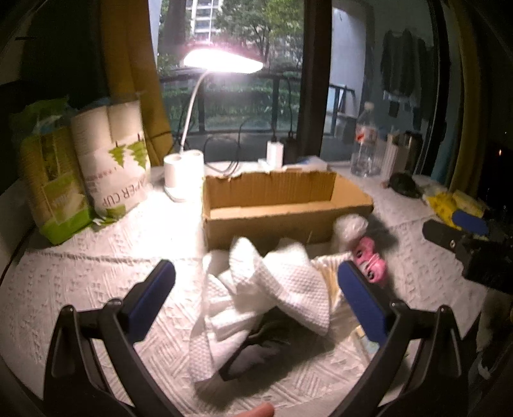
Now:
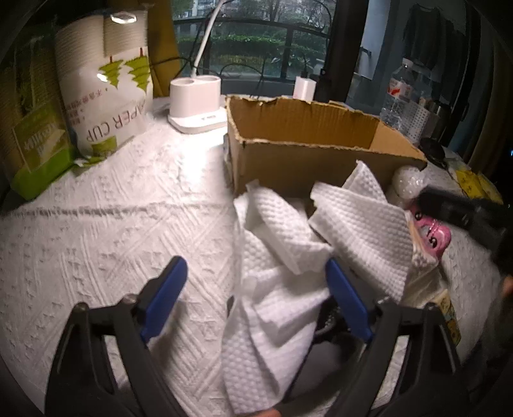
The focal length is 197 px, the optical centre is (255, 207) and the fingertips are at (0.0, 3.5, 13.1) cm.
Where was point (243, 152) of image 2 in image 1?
[208, 226]
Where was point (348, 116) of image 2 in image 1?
[305, 177]
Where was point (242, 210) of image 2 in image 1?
[207, 261]
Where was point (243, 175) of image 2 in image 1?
[210, 239]
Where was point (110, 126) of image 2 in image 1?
[120, 196]
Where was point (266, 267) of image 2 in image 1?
[222, 296]
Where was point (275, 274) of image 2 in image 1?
[226, 299]
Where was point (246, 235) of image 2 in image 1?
[209, 277]
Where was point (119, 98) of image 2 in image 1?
[125, 175]
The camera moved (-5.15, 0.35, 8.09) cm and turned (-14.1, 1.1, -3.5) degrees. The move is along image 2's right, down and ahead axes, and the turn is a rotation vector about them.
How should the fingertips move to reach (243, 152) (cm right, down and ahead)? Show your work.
Same point in image 1: (208, 226)
Lens distortion: small
With the camera's turn undone = (208, 226) rotated by (14.1, -1.1, 3.5) degrees = (204, 174)
Shift in x = 204 - 243 = -39 px
Pixels from centre = 204 - 255 = -51 px
Depth = (focal length · move right - pixels from centre · move ahead) / shift = (197 · (-5.15) - (-51) · 8.09) / (-39) = (-1014.55 - (-412.59)) / (-39) = -601.96 / (-39) = 15.4 cm
Right of the camera = (x - centre x) · depth / focal length = (243 - 255) · 15.4 / 197 = -0.9 cm
Down from the camera = (y - centre y) · depth / focal length = (152 - 207) · 15.4 / 197 = -4.3 cm
From the fingertips = (right, down, depth) - fingertips = (-0.9, -4.3, 15.4) - (0.0, 3.5, 13.1) = (-0.9, -7.8, 2.3) cm
Would the fingertips close on that exact spot? no
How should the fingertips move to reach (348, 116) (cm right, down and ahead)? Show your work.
Same point in image 1: (305, 177)
Lens distortion: too large to triangulate
Estimated depth ≈ 26.0 cm
Right of the camera ≈ 14.7 cm
Down from the camera ≈ -14.3 cm
From the fingertips = (right, down, depth) - fingertips = (14.7, -14.3, 26.0) - (0.0, 3.5, 13.1) = (14.7, -17.8, 12.9) cm
Would the fingertips close on that exact spot? no
